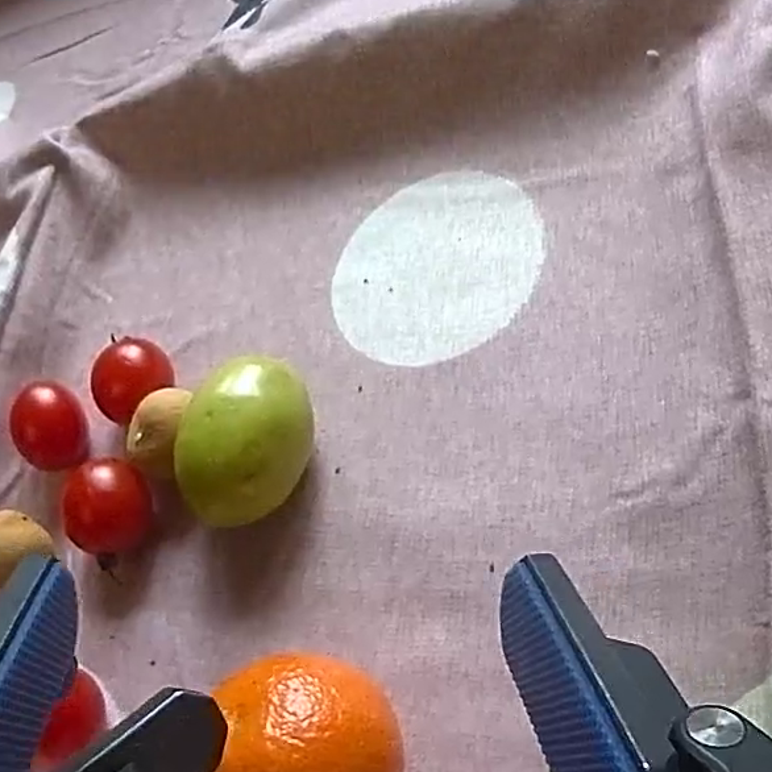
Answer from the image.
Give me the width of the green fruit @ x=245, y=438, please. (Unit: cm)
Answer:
3.5 centimeters.
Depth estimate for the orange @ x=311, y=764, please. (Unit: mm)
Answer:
140 millimeters.
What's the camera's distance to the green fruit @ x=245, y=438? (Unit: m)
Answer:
0.201 meters.
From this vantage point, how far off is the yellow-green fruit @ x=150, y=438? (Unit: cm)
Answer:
22.6 centimeters.
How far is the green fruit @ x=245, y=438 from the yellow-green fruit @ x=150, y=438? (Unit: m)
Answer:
0.037 meters.
